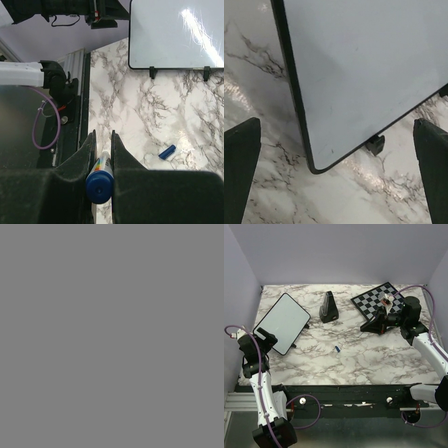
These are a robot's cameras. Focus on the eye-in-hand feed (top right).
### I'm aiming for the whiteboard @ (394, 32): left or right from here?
From what I can see, right.

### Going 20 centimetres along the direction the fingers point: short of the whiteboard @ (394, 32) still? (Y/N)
N

